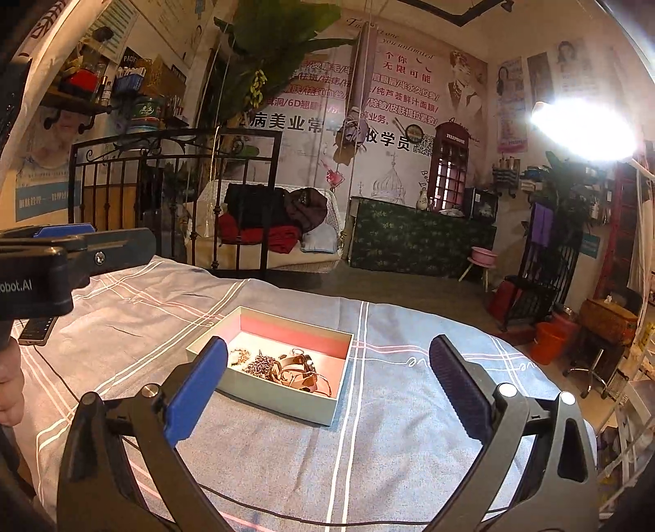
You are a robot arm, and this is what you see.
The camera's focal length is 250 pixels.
(1) Let me know the depth of the spot at pixel (123, 355).
A) 2.0 ft B) 0.9 ft C) 4.4 ft
Solution: B)
(2) What depth would a depth sensor at the camera report for the spot at pixel (283, 91)?
A) 5.0 ft B) 7.9 ft
Solution: B)
(3) Checking: how far is the spot at pixel (149, 208) from my camera right now?
A) 2.5 ft B) 4.7 ft C) 1.3 ft
Solution: B)
(4) i need the depth for the box at (283, 402)
A) 0.8 ft B) 1.5 ft C) 0.3 ft D) 0.5 ft
Solution: A)
(5) What is the depth value of the spot at pixel (421, 297)?
A) 14.8 ft B) 67.4 ft C) 7.0 ft D) 31.6 ft
Solution: C)
(6) What is the distance between the camera and the spot at pixel (467, 83)?
A) 8.5 ft B) 17.1 ft
Solution: A)
